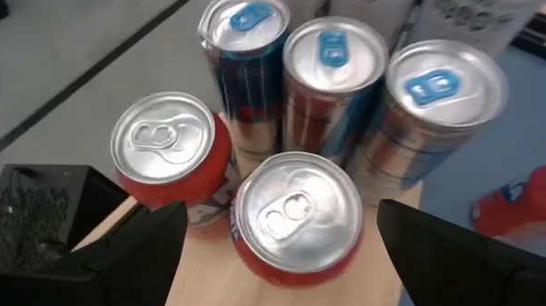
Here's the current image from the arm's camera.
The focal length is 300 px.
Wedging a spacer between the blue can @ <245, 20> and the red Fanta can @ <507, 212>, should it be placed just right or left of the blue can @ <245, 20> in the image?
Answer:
right
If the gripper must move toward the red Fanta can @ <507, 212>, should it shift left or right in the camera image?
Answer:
right
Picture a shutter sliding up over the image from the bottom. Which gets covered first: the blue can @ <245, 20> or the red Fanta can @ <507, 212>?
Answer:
the red Fanta can
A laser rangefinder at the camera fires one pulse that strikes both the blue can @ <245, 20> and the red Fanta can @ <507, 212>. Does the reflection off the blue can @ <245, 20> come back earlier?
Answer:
yes
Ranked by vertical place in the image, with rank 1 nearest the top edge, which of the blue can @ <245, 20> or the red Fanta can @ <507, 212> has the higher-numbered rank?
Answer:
the red Fanta can
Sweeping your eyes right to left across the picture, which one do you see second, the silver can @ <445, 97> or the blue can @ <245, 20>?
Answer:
the blue can
